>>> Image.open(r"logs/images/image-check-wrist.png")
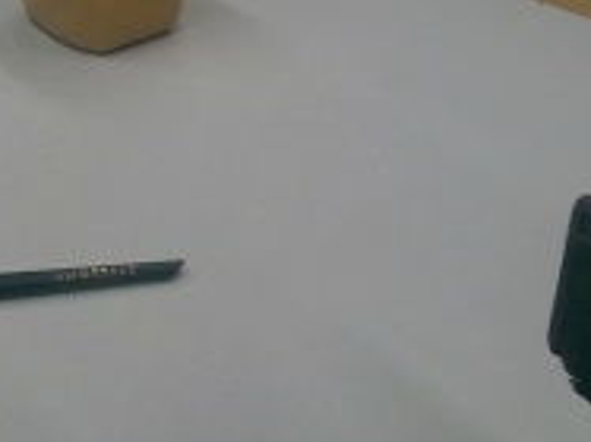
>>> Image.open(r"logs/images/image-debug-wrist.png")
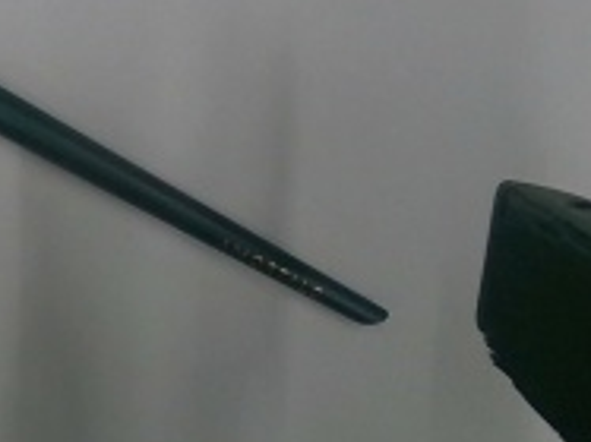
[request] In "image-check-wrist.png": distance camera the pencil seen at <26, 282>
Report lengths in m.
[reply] Approx. 0.186 metres.
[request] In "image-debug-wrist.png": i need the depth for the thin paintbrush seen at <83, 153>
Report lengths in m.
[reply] Approx. 0.125 metres.
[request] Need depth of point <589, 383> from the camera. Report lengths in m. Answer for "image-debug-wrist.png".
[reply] Approx. 0.087 metres.
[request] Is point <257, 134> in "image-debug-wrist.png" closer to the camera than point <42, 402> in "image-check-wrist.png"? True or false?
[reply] True.
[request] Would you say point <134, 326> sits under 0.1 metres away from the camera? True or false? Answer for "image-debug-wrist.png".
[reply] False.
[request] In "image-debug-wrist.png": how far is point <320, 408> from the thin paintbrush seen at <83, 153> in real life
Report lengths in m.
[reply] Approx. 0.073 metres.
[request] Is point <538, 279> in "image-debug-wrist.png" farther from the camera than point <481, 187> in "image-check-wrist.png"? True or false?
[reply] False.
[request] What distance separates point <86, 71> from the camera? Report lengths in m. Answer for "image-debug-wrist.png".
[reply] Approx. 0.127 metres.
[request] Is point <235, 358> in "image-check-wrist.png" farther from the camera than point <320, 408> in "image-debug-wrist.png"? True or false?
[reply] True.
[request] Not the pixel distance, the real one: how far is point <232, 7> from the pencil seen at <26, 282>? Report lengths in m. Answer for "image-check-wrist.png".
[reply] Approx. 0.221 metres.
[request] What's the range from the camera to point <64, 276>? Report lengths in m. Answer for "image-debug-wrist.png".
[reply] Approx. 0.131 metres.
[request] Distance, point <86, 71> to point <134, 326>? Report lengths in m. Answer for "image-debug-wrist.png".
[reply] Approx. 0.052 metres.
